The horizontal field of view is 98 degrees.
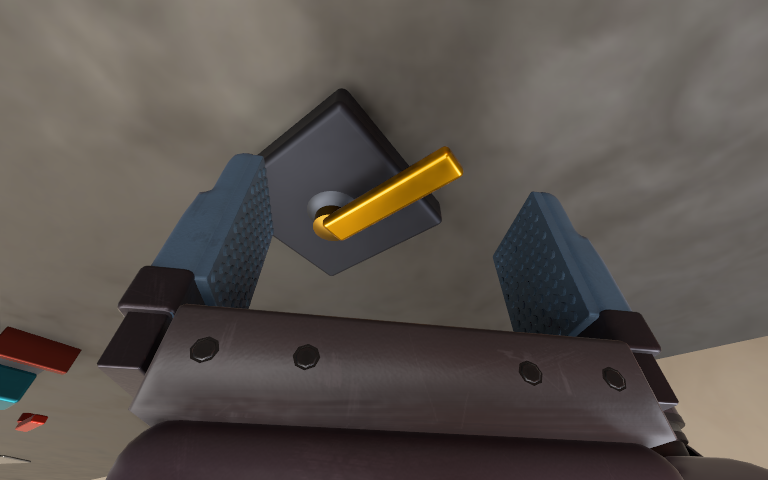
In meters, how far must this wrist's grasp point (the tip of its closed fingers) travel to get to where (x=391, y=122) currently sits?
0.074

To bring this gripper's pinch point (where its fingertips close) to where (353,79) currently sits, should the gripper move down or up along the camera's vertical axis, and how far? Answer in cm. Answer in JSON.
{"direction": "up", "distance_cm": 6.9}

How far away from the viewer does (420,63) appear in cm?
16.0

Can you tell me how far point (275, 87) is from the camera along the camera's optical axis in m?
0.169

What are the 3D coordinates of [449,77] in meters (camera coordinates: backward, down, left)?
(-0.165, -0.080, -0.032)

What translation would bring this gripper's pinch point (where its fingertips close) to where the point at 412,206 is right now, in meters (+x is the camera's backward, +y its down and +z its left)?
(-0.072, -0.010, -0.013)

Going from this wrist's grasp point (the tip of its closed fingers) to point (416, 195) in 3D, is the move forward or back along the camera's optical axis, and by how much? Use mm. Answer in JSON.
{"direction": "forward", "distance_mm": 40}

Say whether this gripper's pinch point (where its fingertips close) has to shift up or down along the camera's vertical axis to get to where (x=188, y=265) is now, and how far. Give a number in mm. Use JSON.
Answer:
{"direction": "down", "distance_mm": 17}

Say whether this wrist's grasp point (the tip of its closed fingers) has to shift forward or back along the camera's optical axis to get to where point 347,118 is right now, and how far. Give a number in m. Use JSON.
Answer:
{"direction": "forward", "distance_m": 0.031}

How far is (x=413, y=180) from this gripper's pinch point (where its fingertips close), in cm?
3.9

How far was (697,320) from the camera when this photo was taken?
13.18 inches

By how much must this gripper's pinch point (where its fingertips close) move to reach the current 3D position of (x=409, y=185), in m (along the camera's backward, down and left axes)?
(-0.035, -0.016, -0.009)

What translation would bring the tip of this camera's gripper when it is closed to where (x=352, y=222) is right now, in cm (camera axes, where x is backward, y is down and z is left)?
(-5.4, 0.1, 2.1)

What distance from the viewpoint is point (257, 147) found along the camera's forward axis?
0.194m

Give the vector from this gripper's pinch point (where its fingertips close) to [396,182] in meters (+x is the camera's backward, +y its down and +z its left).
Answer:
(-0.035, -0.018, -0.002)

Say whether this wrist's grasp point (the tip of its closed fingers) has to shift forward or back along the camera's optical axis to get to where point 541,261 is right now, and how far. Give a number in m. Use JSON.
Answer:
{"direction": "back", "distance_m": 0.021}

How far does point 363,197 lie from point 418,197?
0.029m

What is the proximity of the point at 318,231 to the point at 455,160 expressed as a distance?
0.290ft

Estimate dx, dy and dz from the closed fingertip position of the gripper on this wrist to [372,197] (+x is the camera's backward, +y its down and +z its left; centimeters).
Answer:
(-4.2, -1.1, 1.0)

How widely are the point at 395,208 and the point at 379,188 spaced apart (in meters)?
0.014
